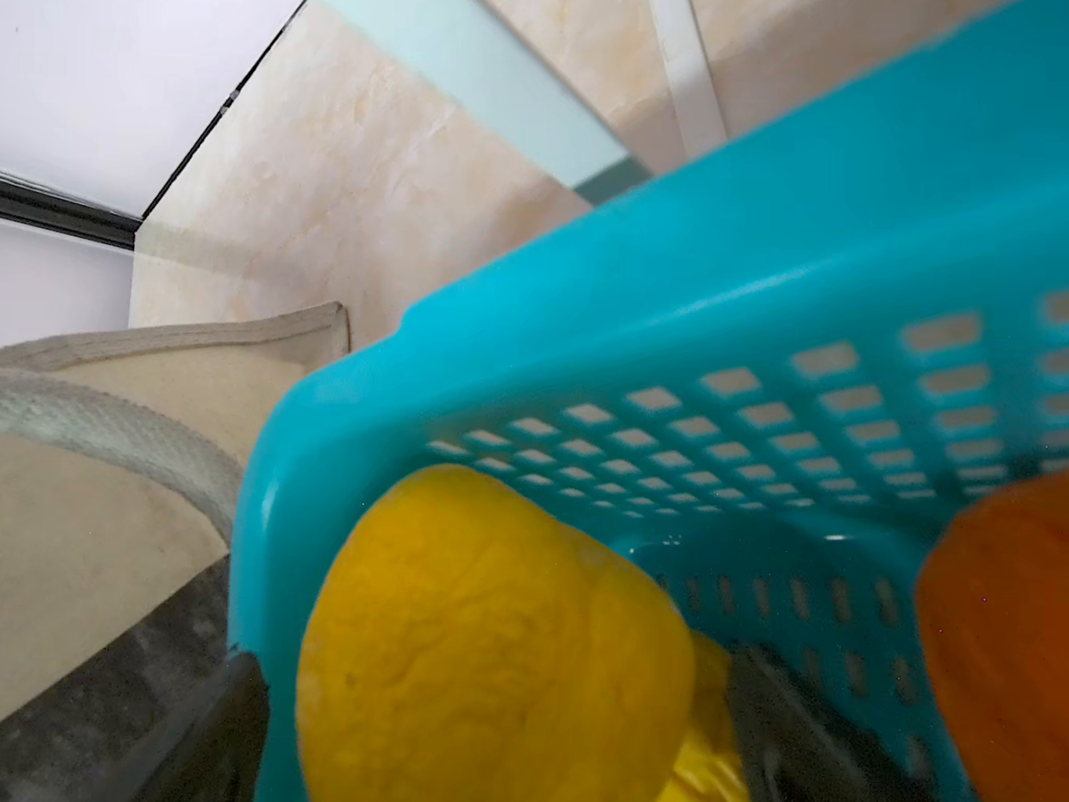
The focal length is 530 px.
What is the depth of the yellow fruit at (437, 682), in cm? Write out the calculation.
Physical size ~ 5.9 cm
Edges: (311, 617), (660, 798)
Size in the image = sqrt((660 - 311)**2 + (798 - 617)**2) = 393 px
Distance from the camera = focal length * physical size / size in the image = 530 * 5.9 / 393 = 8.0 cm
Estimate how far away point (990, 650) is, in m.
0.072
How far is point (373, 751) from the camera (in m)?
0.076
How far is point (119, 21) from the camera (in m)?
0.433
